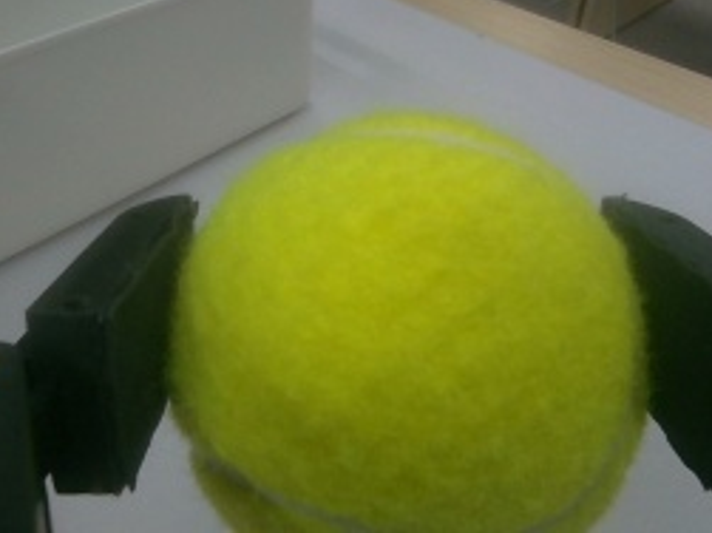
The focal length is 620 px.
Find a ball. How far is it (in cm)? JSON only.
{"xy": [409, 341], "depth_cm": 6.7}
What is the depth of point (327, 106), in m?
0.365
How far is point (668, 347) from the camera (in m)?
0.080
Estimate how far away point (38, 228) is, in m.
0.274
